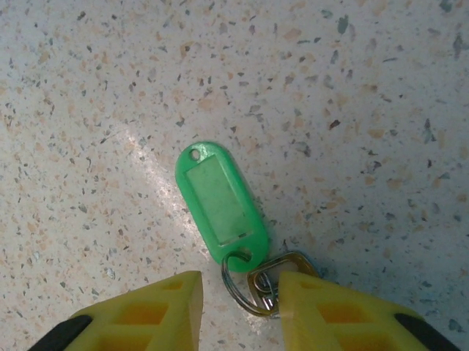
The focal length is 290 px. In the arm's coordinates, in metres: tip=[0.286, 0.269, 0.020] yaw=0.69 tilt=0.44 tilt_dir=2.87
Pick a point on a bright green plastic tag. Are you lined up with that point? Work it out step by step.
Bright green plastic tag: at (212, 186)
Spot straight below the gripper: (245, 274)
Gap right in the picture: about -0.012 m
Gap up in the picture: about 0.031 m
Picture right, in the arm's axes = (cos(yaw), sin(yaw)) = (cos(0.69), sin(0.69)) = (0.771, 0.637)
Picture up, in the arm's axes = (-sin(yaw), cos(yaw)) = (-0.637, 0.771)
Move = gap right * picture right + gap up * picture up = -0.012 * (0.771, 0.637) + 0.031 * (-0.637, 0.771) = (-0.029, 0.016) m
Goal = tip + move = (0.286, 0.269) + (-0.029, 0.016) = (0.257, 0.285) m
Distance to move = sqrt((-0.029)^2 + 0.016^2) = 0.033 m
Lined up (within 0.02 m)? 0.033 >= 0.02, so no
